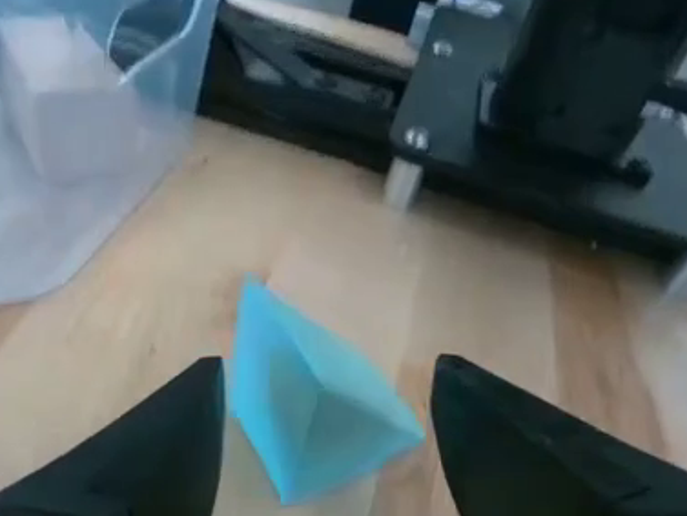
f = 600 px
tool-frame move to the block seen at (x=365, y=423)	0.7 cm right; 1.1 cm down; 0.4 cm forward
